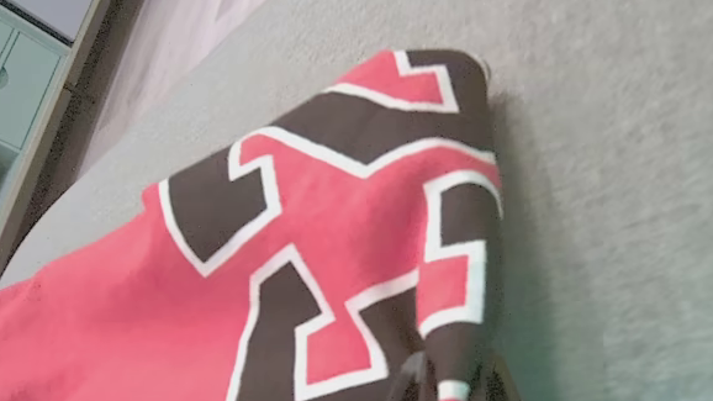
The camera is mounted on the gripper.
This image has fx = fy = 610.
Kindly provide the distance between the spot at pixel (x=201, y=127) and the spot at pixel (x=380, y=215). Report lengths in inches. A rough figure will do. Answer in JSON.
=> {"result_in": 7}
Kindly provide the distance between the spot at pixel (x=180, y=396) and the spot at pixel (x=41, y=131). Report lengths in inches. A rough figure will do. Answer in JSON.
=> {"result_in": 88}
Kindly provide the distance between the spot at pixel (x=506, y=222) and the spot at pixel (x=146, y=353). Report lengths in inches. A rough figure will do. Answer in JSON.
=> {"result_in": 4}
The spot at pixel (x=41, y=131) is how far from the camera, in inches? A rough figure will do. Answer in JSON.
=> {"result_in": 85}
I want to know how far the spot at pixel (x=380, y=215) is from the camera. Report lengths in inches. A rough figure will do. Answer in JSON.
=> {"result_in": 4}
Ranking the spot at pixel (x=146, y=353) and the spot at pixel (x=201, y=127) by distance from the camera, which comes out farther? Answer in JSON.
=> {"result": "spot at pixel (x=201, y=127)"}
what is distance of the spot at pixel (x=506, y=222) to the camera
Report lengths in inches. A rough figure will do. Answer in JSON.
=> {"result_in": 5}
